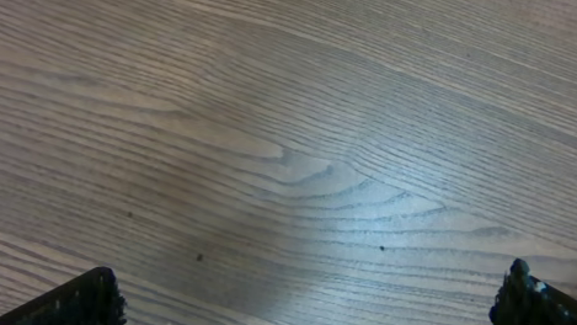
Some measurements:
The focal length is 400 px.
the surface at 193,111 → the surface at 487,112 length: 23.5 cm.
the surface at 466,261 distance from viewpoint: 30.1 cm.
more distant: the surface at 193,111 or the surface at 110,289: The surface at 193,111.
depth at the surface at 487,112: 31.5 cm.
